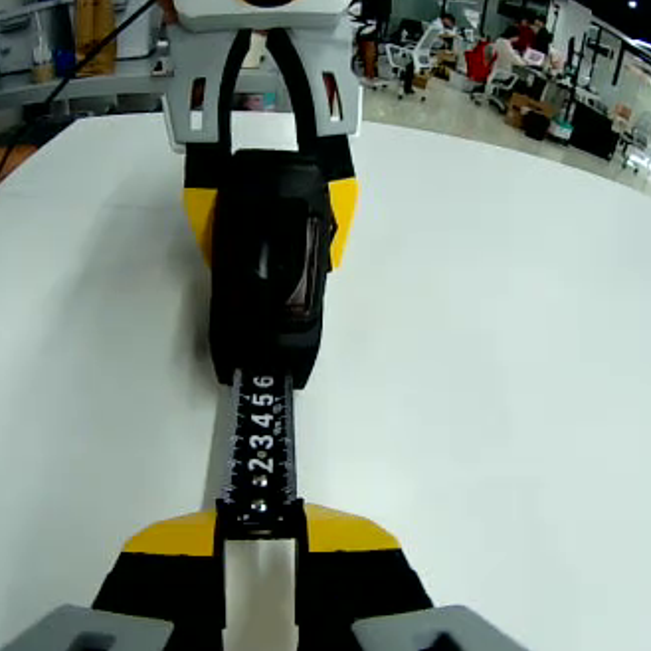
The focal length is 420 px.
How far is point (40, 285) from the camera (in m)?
0.232
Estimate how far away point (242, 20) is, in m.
0.151
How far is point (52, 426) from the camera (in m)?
0.163
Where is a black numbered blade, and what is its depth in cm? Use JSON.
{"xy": [256, 507], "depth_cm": 11.4}
